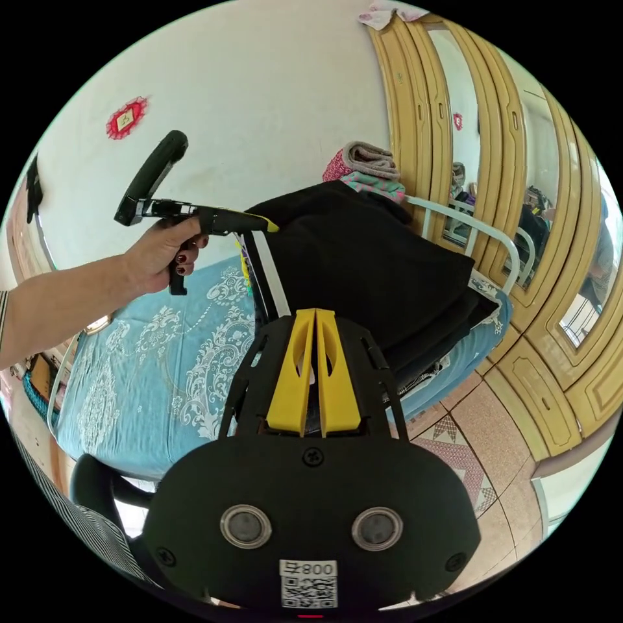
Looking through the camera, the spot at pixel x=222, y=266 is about 108 cm away.
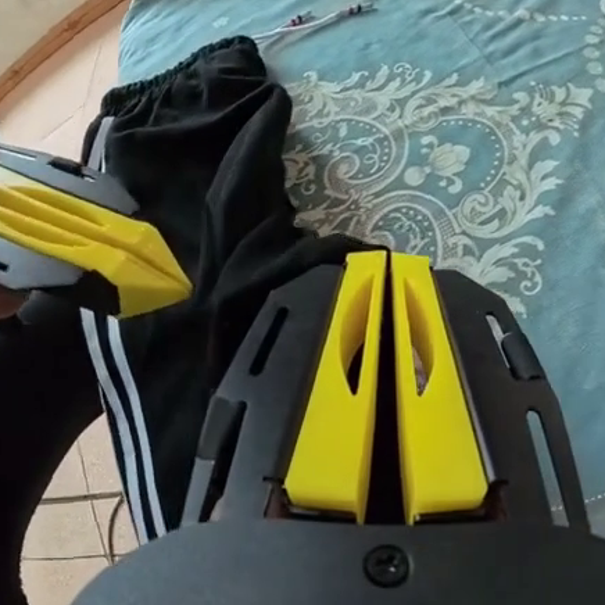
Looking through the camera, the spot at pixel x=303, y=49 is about 46 cm away.
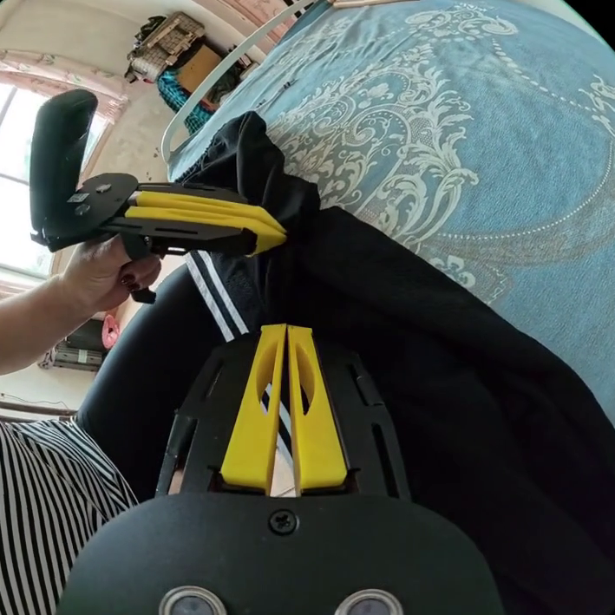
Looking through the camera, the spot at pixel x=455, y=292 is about 17 cm away.
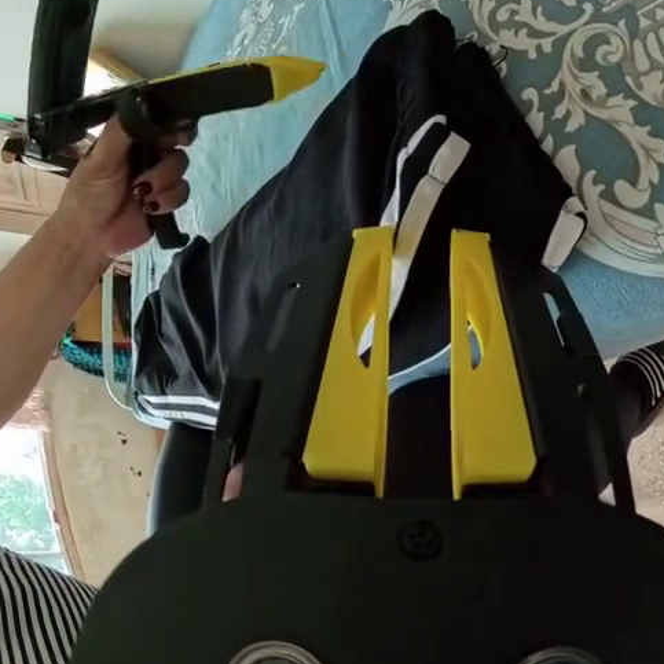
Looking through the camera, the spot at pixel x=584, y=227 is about 16 cm away.
